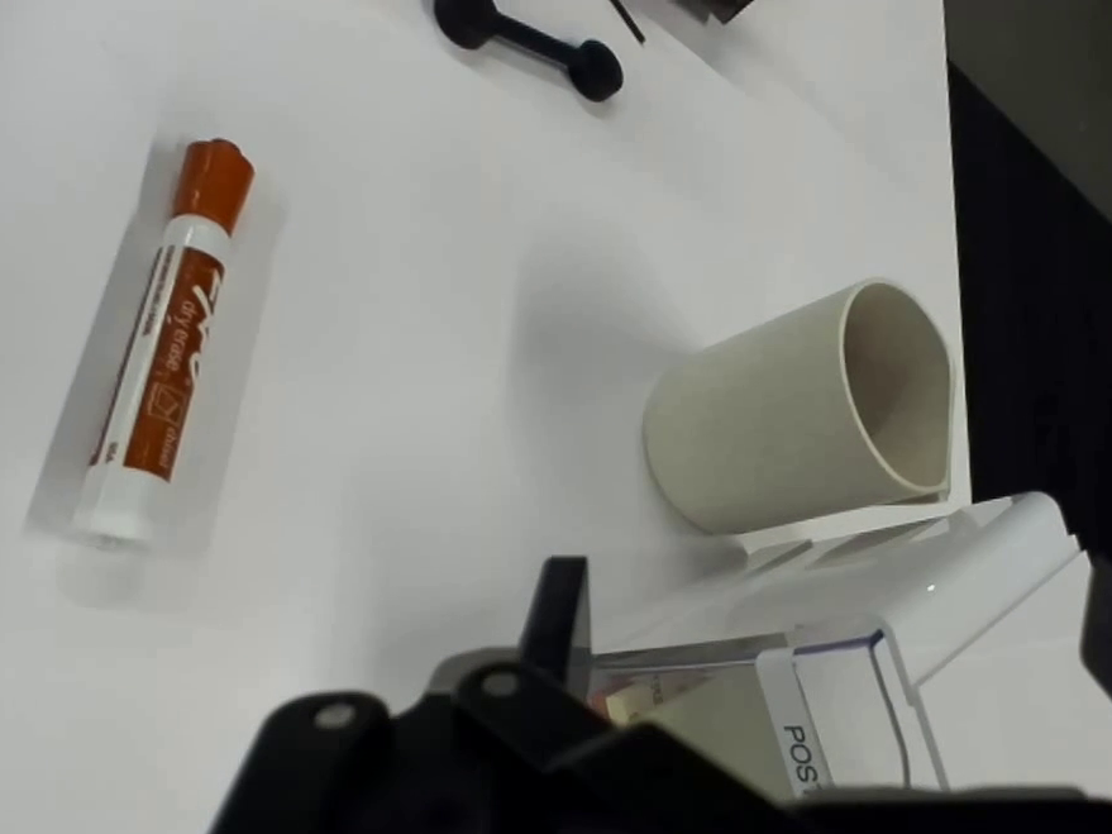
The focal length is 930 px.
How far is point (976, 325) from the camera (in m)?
2.209
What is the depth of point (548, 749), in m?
0.100
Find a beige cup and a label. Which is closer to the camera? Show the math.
Beige cup: at (800, 413), depth ≈ 31.6 cm
Label: at (192, 292), depth ≈ 24.5 cm
Compare the depths: 24.5 < 31.6
Answer: label
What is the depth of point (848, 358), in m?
0.368
